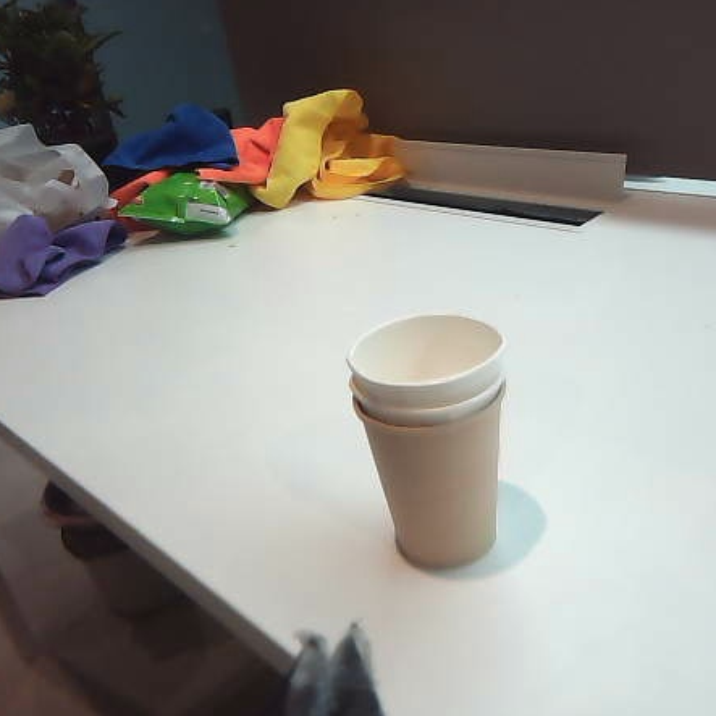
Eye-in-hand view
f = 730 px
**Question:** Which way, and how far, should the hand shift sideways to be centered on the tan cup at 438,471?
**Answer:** Right: 2.1 cm.

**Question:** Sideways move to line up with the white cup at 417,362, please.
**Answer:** Right: 1.1 cm.

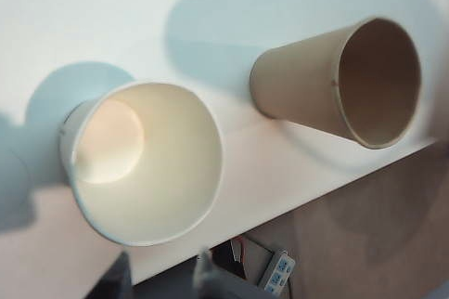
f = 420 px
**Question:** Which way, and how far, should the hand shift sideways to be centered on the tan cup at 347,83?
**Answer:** Right: 10.9 cm.

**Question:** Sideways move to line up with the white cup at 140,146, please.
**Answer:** Left: 3.5 cm.

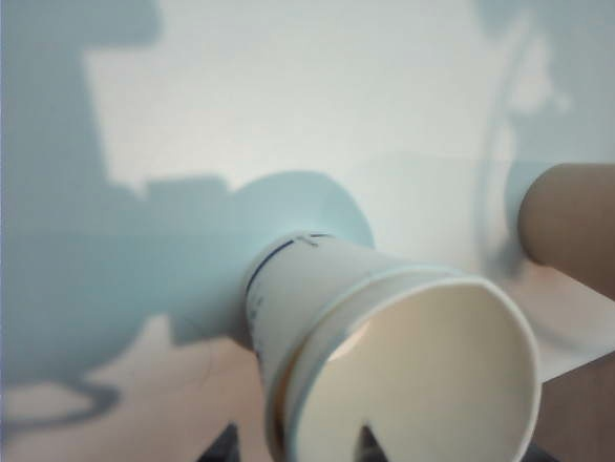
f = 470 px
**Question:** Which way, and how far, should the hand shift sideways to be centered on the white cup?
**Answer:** Right: 3.5 cm.

